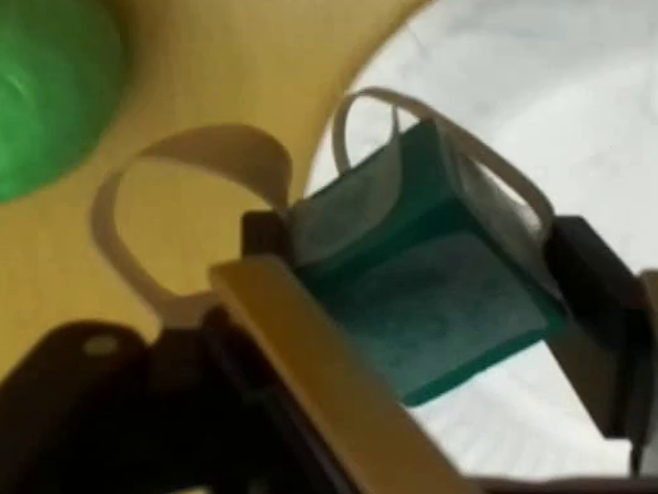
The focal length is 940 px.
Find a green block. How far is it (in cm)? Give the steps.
Position in the image: (421, 271)
Endpoints: (359, 165), (494, 363)
Apparent span = √((494 - 359)² + (363 - 165)²) = 240 px
True span ≈ 3.8 cm
Distance from the camera = focal length × true span / apparent span = 940 × 3.8 / 240 = 14.9 cm
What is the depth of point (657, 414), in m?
0.125
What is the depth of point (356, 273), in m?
0.141
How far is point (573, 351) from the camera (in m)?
0.154
